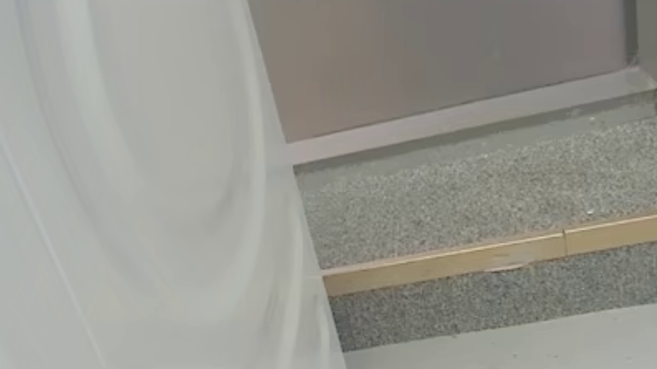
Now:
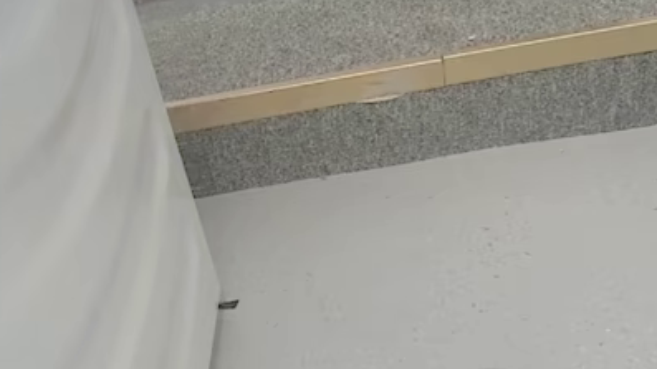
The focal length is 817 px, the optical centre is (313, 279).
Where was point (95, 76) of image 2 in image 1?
[281, 279]
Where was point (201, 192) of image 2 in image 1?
[346, 351]
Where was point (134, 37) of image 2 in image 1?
[305, 235]
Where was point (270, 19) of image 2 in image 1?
[403, 190]
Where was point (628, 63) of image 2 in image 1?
out of view
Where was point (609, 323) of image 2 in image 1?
out of view
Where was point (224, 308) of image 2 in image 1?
out of view
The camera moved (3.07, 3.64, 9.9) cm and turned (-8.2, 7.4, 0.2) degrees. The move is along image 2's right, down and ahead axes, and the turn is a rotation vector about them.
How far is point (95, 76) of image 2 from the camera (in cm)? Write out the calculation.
In image 1: (281, 279)
Lens distortion: small
With the camera's turn undone = (281, 279) rotated by (8.2, -7.4, -0.2) degrees = (173, 161)
Parallax in y = 161 - 76 = 85 px
Pixels from centre = 161 - 279 = -118 px
Depth = (focal length · move down - pixels from centre · move ahead) / parallax = (817 · 3.64 - (-118) · 9.9) / 85 = (2973.88 - (-1168.2)) / 85 = 4142.08 / 85 = 48.7 cm
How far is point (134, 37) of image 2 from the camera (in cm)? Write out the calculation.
In image 1: (305, 235)
Lens distortion: small
With the camera's turn undone = (305, 235) rotated by (8.2, -7.4, -0.2) degrees = (197, 115)
Parallax in y = 115 - 37 = 78 px
Pixels from centre = 115 - 279 = -164 px
Depth = (focal length · move down - pixels from centre · move ahead) / parallax = (817 · 3.64 - (-164) · 9.9) / 78 = (2973.88 - (-1623.6)) / 78 = 4597.48 / 78 = 58.9 cm
